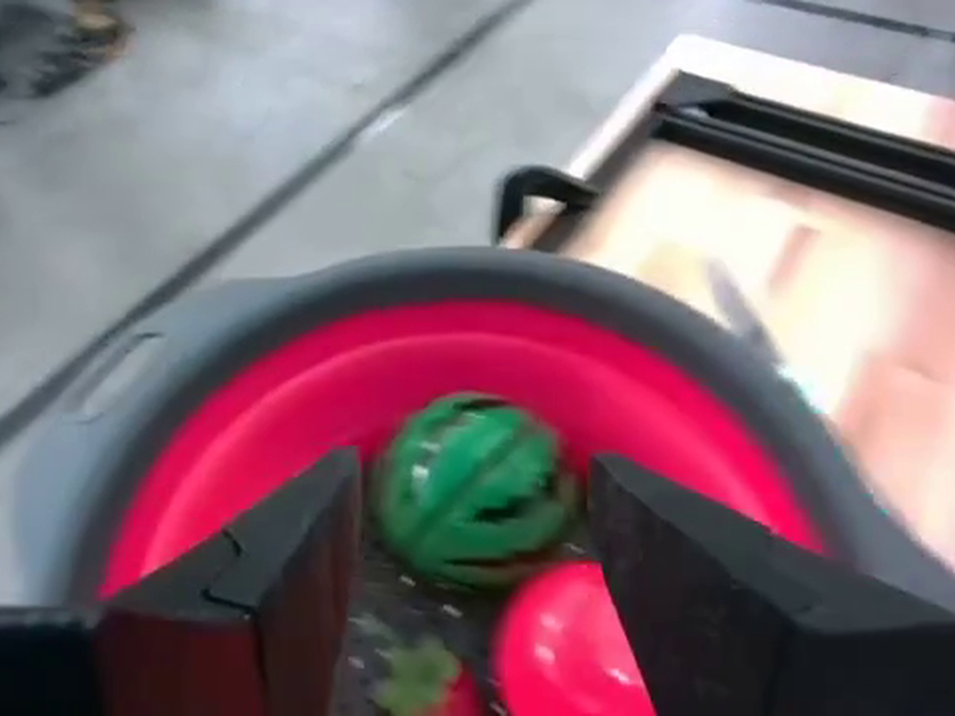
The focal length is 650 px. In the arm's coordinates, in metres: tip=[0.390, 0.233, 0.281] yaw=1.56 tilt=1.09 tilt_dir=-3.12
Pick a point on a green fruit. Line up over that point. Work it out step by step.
Green fruit: at (470, 488)
Going straight down, the gripper lands at: (479, 667)
Gap right in the image ≈ 0.001 m
Gap up in the image ≈ 0.036 m
Image right, in the arm's axes = (cos(yaw), sin(yaw)) = (cos(1.56), sin(1.56)) = (0.011, 1.000)
Image up, in the arm's axes = (-sin(yaw), cos(yaw)) = (-1.000, 0.011)
Move = gap right * image right + gap up * image up = 0.001 * (0.011, 1.000) + 0.036 * (-1.000, 0.011) = (-0.036, 0.001) m
New position = tip + move = (0.390, 0.233) + (-0.036, 0.001) = (0.354, 0.234) m
Length of the move = sqrt((-0.036)^2 + 0.001^2) = 0.036 m
Lined up before moving (within 0.02 m)? 0.036 >= 0.02, so no
